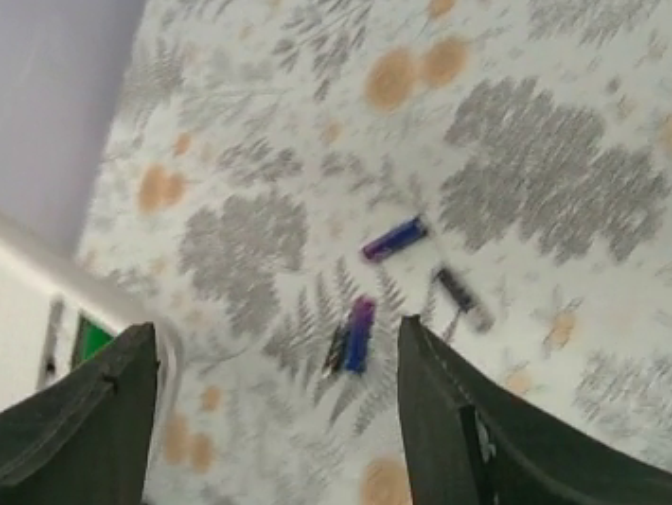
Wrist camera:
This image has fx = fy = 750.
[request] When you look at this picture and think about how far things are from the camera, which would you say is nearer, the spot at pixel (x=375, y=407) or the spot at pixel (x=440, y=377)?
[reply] spot at pixel (x=440, y=377)
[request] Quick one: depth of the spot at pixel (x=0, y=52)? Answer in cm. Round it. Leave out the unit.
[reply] 68
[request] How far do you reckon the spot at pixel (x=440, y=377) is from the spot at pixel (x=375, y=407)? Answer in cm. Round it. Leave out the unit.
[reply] 30
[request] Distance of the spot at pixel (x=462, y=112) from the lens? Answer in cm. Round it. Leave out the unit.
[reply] 40
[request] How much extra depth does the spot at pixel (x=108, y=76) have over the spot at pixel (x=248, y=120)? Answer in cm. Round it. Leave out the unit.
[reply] 20
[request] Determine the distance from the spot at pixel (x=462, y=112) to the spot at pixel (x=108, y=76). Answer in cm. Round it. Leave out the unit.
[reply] 47
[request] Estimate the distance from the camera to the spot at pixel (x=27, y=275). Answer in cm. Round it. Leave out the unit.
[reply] 19
